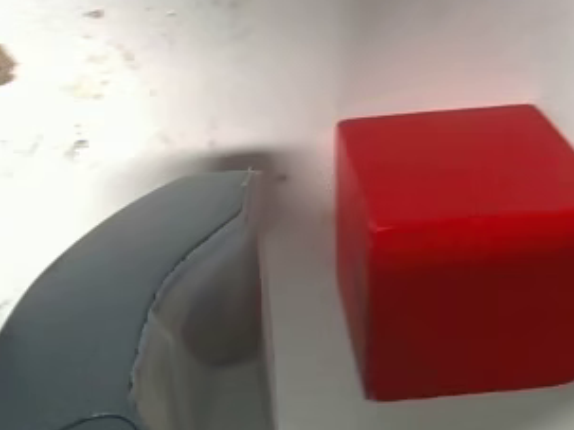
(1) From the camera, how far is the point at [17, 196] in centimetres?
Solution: 15.1
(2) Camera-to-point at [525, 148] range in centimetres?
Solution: 13.3
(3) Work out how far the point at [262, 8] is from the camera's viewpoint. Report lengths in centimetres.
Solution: 13.6
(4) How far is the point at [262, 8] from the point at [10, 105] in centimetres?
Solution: 5.2
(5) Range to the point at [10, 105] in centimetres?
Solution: 14.1
